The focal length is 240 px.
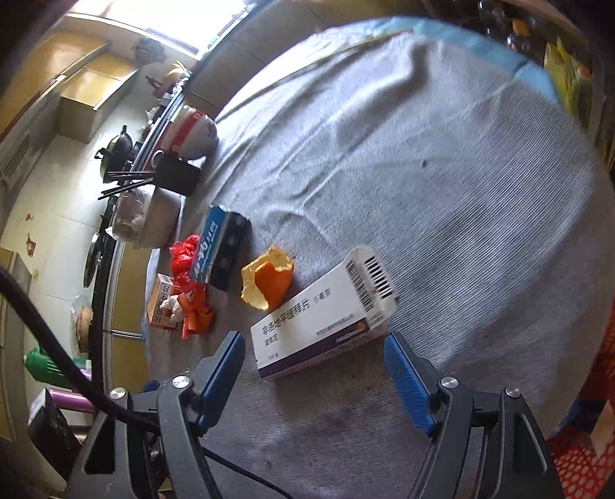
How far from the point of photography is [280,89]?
13.74 inches

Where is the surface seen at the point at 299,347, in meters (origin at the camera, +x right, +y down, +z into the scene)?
(-0.006, 0.065, 0.150)

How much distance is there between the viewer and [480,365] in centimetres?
8.4

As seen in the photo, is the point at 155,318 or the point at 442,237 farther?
the point at 155,318

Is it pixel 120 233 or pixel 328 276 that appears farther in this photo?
pixel 120 233

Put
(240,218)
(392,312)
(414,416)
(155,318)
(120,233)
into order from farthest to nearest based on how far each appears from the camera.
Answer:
1. (120,233)
2. (155,318)
3. (240,218)
4. (392,312)
5. (414,416)

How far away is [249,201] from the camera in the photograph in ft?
0.922

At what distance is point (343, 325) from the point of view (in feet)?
0.438

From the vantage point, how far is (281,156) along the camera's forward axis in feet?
0.866

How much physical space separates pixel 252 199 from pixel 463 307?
24.4cm

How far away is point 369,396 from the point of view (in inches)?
4.76

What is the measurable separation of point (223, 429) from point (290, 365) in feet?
0.531

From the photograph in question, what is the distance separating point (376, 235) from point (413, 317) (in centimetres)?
5.9

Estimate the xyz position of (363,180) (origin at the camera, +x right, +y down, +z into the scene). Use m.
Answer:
(0.042, -0.053, 0.173)

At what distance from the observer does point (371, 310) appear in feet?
0.403

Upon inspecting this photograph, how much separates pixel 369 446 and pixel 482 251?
13.4 centimetres

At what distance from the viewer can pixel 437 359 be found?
102mm
